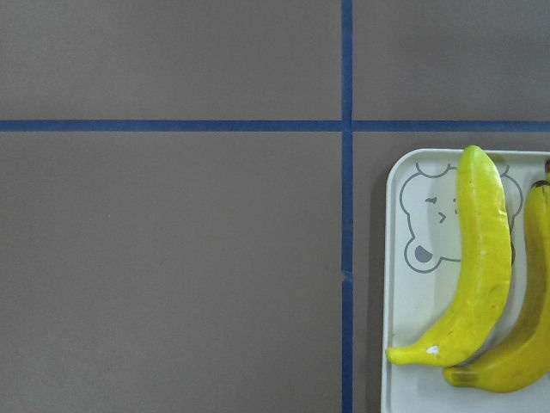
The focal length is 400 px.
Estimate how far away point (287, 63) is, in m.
0.359
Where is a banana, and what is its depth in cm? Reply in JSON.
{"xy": [459, 333], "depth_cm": 33.5}
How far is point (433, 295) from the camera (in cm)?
36.2
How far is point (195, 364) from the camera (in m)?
0.360
